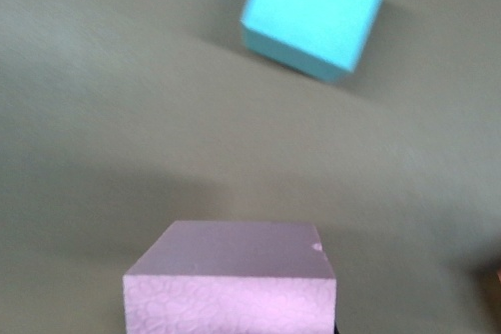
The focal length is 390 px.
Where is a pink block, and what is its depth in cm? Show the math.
Position in the image: (229, 302)
Opposite edges: (126, 318), (334, 320)
Apparent size = √((334 - 126)² + (320 - 318)²) = 208 px
Real size ≈ 5.9 cm
Distance from the camera = focal length · real size / apparent size = 390 · 5.9 / 208 = 11.1 cm
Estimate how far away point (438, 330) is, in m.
0.280
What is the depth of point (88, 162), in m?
0.252
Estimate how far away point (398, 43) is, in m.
0.249
